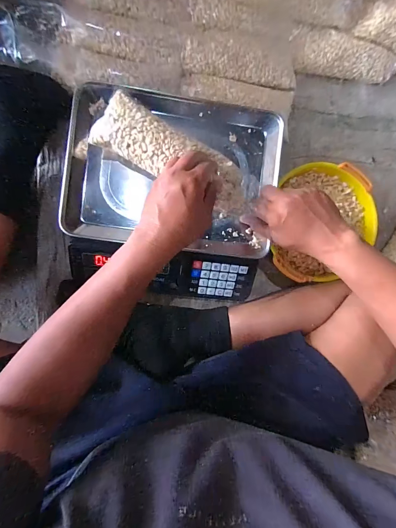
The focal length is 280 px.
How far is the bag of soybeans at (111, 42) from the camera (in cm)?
48.5
